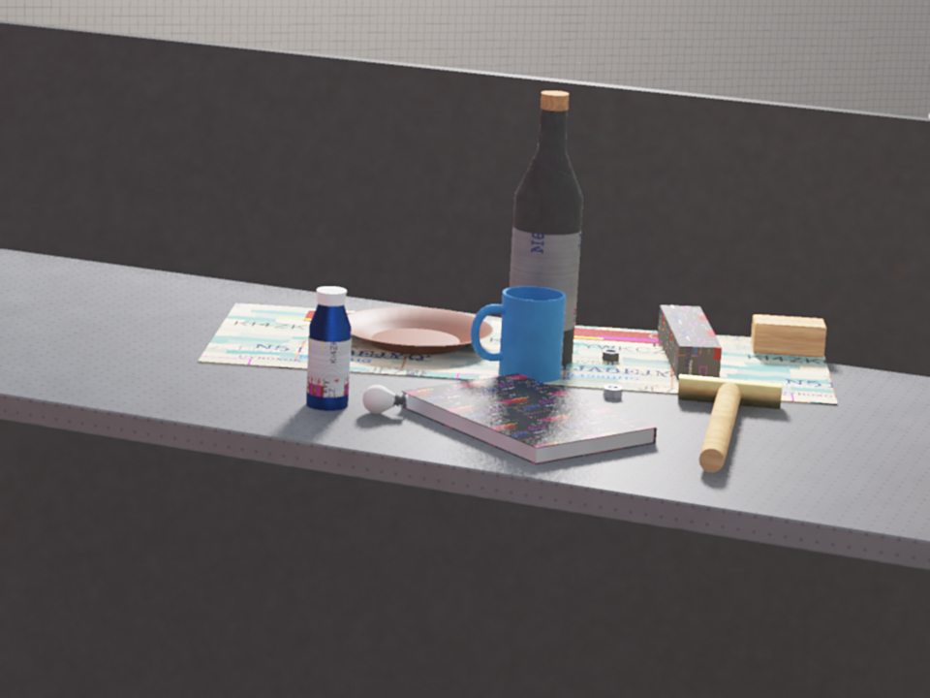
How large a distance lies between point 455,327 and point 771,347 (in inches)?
14.39

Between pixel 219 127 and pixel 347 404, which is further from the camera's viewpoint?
pixel 219 127

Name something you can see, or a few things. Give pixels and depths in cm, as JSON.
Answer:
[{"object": "hammer", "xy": [725, 409], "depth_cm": 264.7}, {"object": "mug", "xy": [526, 333], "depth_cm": 278.3}]

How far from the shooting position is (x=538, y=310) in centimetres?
277.6

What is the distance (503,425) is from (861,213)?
2.818ft

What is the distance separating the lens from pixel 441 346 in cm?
286.1

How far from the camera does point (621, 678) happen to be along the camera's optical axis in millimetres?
3517

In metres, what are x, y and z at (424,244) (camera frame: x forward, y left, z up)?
(3.477, 0.054, 0.141)

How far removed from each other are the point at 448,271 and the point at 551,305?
2.315 ft

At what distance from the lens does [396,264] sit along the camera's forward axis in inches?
137.71

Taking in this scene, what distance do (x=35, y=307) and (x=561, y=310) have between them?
0.648m

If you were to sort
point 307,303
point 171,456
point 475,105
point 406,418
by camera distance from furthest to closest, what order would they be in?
point 171,456 > point 475,105 > point 307,303 > point 406,418

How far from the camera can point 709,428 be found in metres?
2.592

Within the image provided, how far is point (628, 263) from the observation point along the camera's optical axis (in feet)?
11.094

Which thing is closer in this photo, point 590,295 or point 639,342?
point 639,342

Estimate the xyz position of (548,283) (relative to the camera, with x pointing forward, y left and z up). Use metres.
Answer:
(2.842, -0.093, 0.072)

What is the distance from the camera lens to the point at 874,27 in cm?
616.8

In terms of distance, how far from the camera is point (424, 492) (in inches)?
140.12
